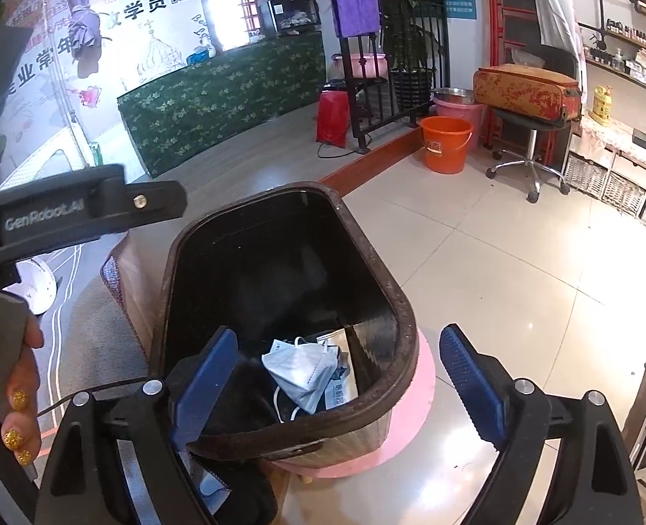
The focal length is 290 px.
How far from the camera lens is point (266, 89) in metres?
2.077

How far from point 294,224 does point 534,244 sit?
1.040 meters

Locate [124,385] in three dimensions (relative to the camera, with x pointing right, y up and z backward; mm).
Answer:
(-151, -93, -162)

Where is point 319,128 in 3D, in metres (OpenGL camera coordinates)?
(-0.029, 0.792, -1.563)

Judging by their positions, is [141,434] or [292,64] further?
[292,64]

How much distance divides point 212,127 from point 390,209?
1.618m

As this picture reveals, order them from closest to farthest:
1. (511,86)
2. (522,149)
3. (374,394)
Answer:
(374,394), (511,86), (522,149)

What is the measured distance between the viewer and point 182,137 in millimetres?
1854

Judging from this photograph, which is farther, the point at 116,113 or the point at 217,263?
the point at 116,113

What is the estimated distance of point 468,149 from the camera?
152.9cm

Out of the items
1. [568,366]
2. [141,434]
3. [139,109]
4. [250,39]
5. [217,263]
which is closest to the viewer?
[141,434]

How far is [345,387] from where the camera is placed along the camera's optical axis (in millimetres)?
431

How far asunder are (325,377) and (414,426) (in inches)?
6.32

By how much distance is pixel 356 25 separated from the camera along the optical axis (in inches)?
36.98

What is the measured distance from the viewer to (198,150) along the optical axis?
1.978 metres

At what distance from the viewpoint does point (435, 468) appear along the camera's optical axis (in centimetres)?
49.8

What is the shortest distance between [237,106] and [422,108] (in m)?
1.433

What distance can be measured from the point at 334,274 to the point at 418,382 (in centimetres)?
22.5

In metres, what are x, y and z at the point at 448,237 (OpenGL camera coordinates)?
(0.492, 0.098, -1.047)

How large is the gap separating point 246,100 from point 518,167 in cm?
206.4

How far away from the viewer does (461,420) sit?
568 millimetres

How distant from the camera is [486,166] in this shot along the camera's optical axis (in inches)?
53.74

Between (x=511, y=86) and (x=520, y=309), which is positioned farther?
(x=511, y=86)
